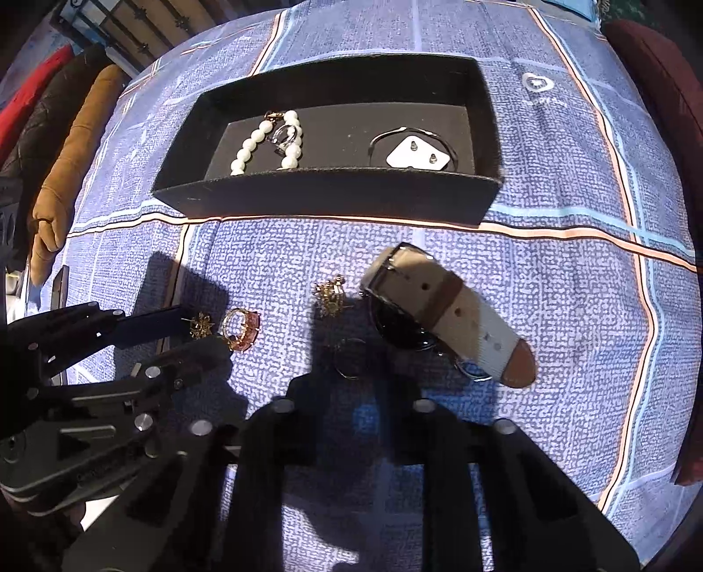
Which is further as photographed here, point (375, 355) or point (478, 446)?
point (375, 355)

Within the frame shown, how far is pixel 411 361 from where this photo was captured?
0.12 meters

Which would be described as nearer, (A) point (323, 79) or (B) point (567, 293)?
(B) point (567, 293)

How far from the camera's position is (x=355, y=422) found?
0.12 meters

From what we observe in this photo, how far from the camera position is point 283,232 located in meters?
0.15

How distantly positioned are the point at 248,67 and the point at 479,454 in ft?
1.16

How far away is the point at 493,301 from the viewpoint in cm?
12.0

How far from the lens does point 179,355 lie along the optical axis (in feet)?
0.34

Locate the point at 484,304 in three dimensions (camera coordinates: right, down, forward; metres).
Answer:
(0.039, 0.006, 0.072)

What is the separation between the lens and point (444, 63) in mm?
112

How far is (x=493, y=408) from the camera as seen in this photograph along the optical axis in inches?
4.19

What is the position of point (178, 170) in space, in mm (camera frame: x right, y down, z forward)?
(-124, -82, 153)

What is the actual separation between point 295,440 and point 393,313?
0.242ft

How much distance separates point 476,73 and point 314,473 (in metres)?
0.23

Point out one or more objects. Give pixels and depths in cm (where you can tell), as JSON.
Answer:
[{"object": "thin silver ring", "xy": [352, 359]}, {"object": "strapped watch", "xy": [444, 315], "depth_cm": 7.0}]

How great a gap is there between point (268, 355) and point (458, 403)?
98mm

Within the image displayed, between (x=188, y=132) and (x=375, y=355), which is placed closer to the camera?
(x=375, y=355)

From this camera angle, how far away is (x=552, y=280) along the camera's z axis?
11.1 centimetres
